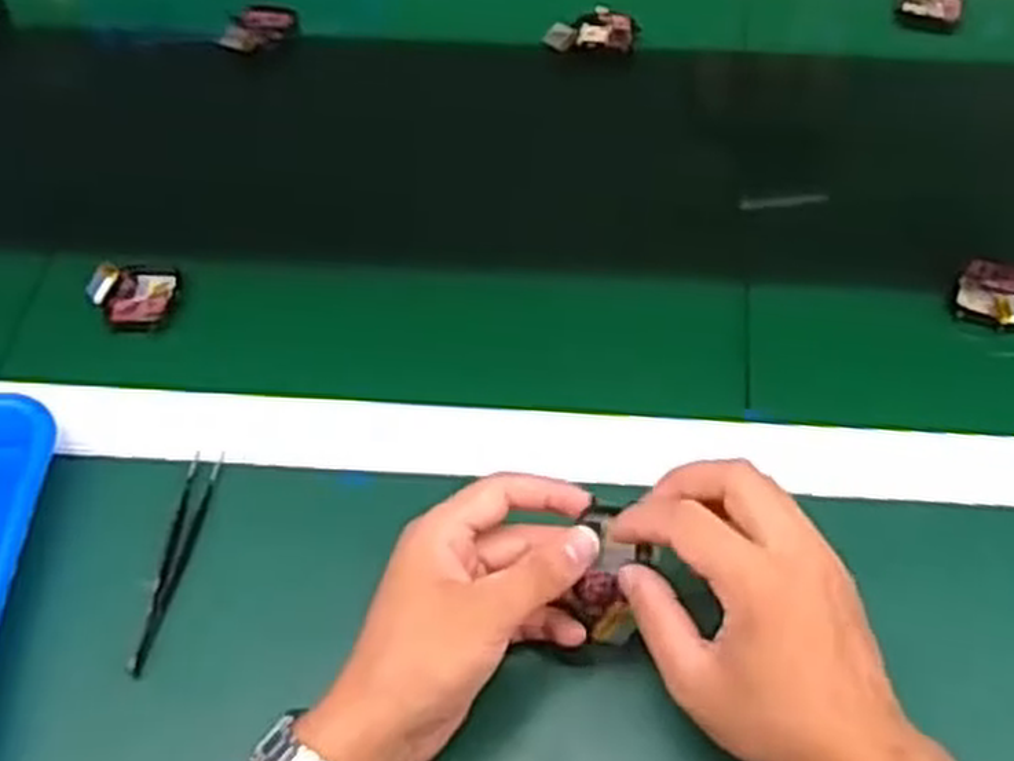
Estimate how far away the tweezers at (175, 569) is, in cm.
53.8
